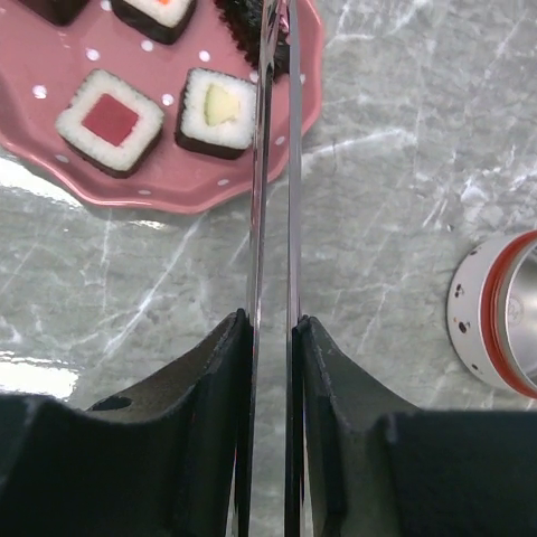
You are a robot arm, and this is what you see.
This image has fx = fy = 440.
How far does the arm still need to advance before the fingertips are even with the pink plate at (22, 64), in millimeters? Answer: 145
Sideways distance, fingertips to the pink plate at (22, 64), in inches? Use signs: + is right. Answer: -5.4
